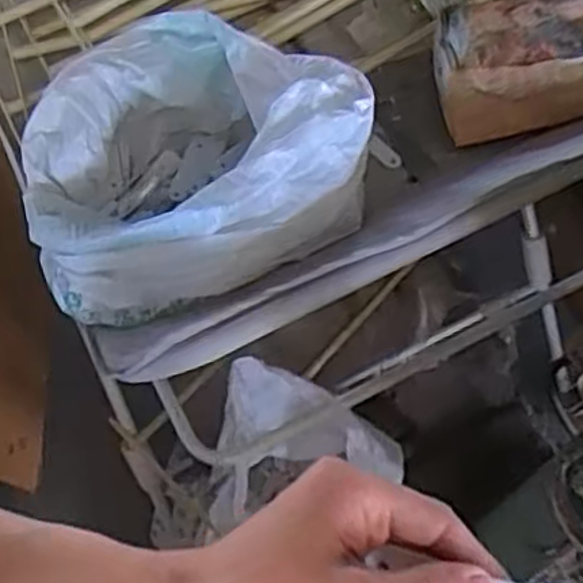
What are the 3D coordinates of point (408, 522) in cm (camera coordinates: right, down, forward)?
(4.3, 8.7, 34.0)

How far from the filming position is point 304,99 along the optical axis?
0.641m

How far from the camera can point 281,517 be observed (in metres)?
0.328

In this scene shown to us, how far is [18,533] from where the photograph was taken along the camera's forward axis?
0.331 metres

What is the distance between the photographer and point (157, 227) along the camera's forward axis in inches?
25.56

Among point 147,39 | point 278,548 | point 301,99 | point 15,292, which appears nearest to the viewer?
point 278,548

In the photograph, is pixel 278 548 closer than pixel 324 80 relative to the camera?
Yes

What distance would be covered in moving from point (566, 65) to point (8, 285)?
32.68 inches

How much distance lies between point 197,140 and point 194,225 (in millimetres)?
212

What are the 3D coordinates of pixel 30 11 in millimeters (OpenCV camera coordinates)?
(-298, -320, 871)

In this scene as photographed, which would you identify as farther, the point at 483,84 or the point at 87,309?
the point at 483,84

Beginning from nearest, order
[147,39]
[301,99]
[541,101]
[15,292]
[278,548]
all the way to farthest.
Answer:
[278,548] < [301,99] < [147,39] < [541,101] < [15,292]

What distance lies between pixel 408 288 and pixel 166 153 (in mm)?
674

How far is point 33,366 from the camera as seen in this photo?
3.964 feet

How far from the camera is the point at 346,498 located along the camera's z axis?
12.94 inches

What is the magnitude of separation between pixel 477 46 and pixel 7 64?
0.527 meters

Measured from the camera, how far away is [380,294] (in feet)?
4.541

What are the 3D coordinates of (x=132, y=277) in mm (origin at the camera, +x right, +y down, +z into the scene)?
(-132, -13, 669)

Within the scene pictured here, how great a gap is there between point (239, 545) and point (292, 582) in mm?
25

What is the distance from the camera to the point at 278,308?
0.601 m

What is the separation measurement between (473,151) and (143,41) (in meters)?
0.352

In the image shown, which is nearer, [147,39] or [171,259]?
[171,259]

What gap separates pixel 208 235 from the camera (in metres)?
0.647
